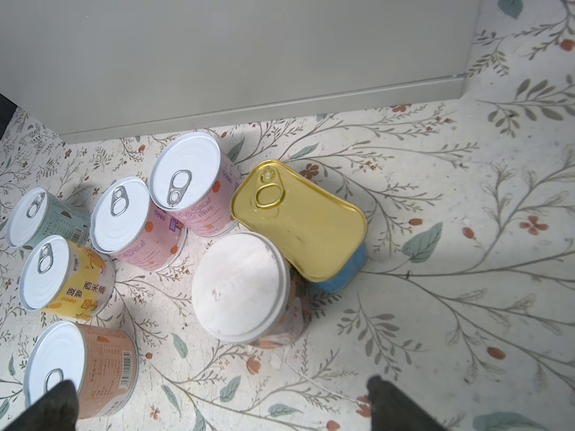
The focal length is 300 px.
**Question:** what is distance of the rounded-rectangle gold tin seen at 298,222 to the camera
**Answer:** 21.6 centimeters

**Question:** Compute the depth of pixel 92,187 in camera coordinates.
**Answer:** 38.1 centimeters

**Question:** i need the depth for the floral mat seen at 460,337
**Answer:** 20.8 centimeters

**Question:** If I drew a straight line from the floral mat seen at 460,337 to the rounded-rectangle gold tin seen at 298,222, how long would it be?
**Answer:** 11.8 centimeters

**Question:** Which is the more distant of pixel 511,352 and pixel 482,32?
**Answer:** Pixel 482,32

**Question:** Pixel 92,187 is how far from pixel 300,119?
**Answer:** 30.1 centimeters

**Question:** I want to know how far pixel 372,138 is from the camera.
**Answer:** 28.2 centimeters

